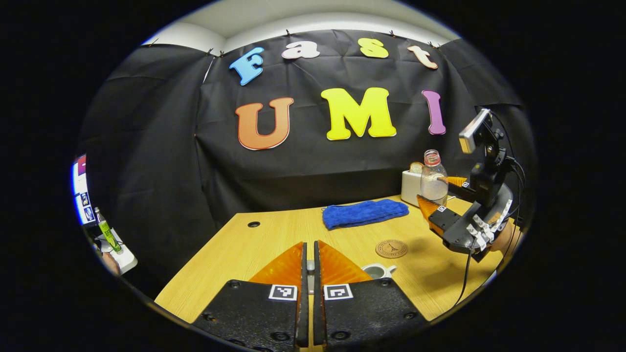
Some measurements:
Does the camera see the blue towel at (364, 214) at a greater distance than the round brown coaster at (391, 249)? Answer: Yes.
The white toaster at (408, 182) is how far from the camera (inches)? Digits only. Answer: 24.2
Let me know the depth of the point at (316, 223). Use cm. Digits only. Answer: 57.3
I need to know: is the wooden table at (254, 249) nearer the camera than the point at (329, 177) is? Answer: Yes.
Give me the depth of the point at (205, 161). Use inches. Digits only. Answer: 27.3
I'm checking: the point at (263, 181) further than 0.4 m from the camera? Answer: Yes.
